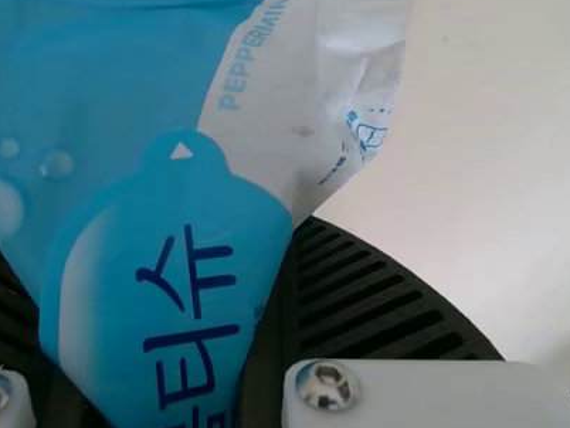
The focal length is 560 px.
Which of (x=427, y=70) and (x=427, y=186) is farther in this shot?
(x=427, y=186)

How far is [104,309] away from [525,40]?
0.173 m

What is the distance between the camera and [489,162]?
21.5 cm

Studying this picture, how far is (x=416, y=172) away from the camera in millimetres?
197

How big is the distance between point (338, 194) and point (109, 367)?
0.117 m

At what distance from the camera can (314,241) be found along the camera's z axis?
0.107m

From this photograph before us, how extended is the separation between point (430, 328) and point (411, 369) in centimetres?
1.7

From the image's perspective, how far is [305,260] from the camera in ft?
0.337

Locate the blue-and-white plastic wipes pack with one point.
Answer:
(111, 55)

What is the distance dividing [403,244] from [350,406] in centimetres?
15.0

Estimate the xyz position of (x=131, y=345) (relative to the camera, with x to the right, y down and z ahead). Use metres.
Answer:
(-0.022, 0.019, 0.079)

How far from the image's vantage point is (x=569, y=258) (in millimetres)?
280

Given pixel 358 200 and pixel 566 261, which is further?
pixel 566 261

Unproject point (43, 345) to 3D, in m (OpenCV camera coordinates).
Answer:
(-0.034, 0.019, 0.076)

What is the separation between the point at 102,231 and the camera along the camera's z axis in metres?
0.077

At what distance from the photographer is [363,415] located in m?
0.067

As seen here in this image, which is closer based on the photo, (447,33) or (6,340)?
(6,340)

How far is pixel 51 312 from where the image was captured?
0.249 ft
